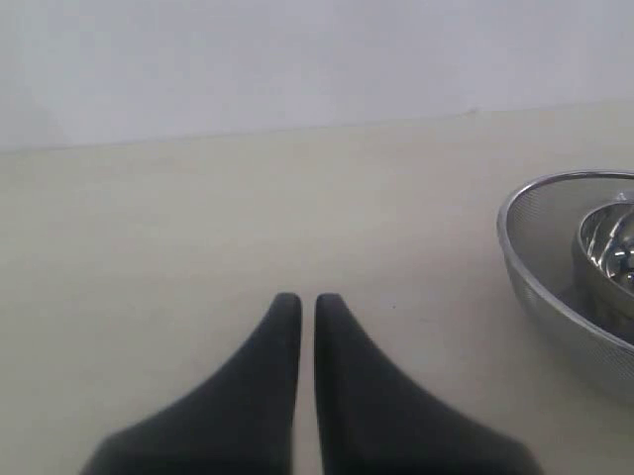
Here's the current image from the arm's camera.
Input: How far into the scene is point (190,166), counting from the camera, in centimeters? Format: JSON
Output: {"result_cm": 57.5}
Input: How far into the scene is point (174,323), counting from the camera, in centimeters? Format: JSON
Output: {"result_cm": 35.6}
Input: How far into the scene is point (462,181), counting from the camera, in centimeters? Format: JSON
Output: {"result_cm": 52.6}
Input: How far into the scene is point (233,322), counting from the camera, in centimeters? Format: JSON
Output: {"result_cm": 35.5}
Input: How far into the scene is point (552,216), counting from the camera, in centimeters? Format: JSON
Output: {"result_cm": 39.5}
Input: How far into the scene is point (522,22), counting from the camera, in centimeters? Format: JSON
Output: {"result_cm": 64.3}
